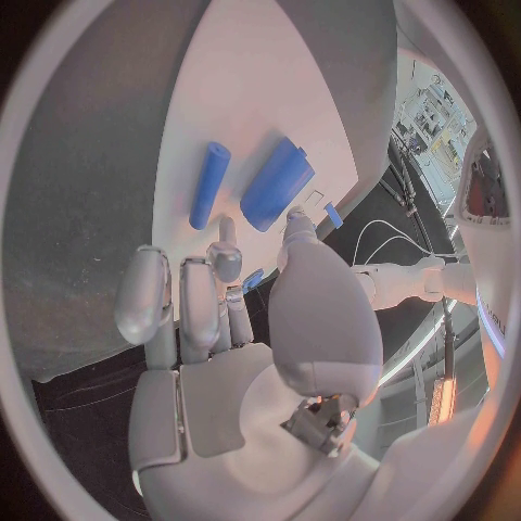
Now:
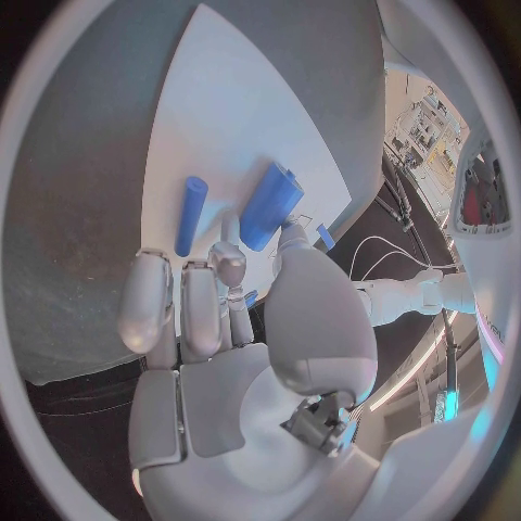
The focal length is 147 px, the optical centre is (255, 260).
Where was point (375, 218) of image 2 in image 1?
[379, 201]
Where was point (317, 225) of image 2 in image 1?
[325, 203]
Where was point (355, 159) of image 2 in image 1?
[366, 138]
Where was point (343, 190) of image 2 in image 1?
[352, 169]
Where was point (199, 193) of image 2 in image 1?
[222, 159]
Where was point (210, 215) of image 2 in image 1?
[226, 186]
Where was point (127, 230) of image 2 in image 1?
[138, 203]
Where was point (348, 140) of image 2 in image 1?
[361, 119]
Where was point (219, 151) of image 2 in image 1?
[241, 117]
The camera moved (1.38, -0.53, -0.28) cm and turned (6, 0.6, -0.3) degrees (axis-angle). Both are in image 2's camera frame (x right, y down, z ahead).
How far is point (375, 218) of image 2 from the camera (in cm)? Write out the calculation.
In image 1: (379, 201)
Lens distortion: too large to triangulate
Depth by eye ≈ 55.0 cm
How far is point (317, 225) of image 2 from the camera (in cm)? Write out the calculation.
In image 1: (325, 203)
Lens distortion: too large to triangulate
Depth by eye ≈ 27.8 cm
